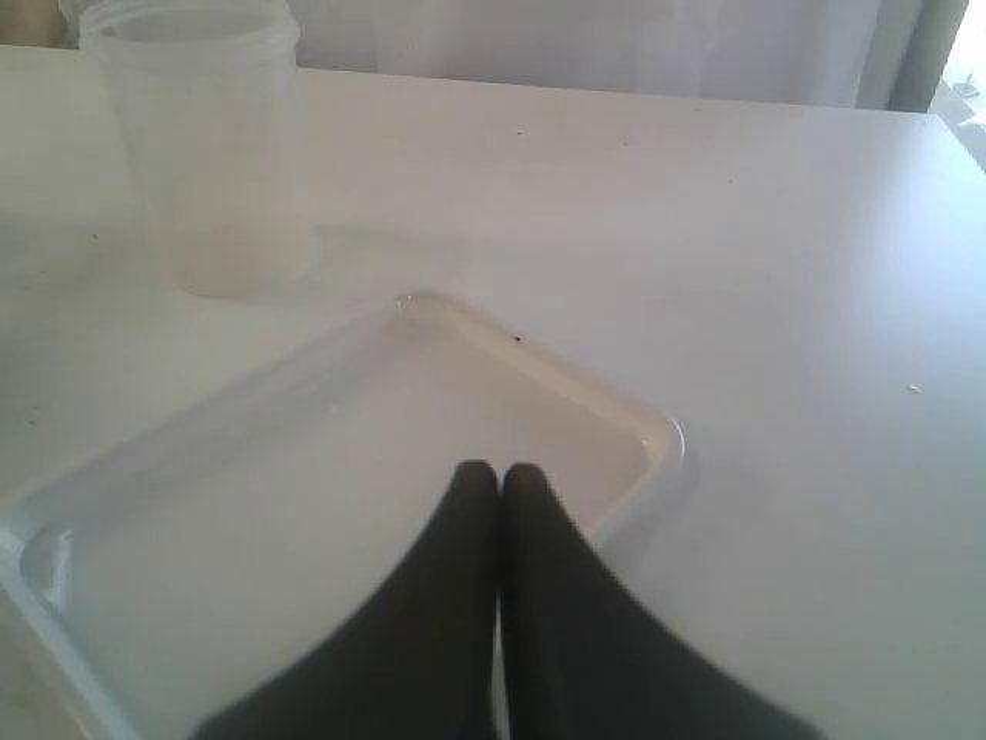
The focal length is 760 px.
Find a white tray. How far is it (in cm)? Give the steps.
Position in the image: (173, 574)
Endpoints: (28, 641), (585, 378)
Size in the image = sqrt((585 - 28)^2 + (641 - 378)^2) = 616 px
Actual size: about 22.7 cm
Depth = focal length * actual size / size in the image = 760 * 22.7 / 616 = 28.0 cm
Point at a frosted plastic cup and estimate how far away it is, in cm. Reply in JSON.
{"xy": [201, 70], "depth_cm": 30.3}
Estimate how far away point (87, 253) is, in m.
0.44
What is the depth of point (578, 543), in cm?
9.1
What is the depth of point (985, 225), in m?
0.49
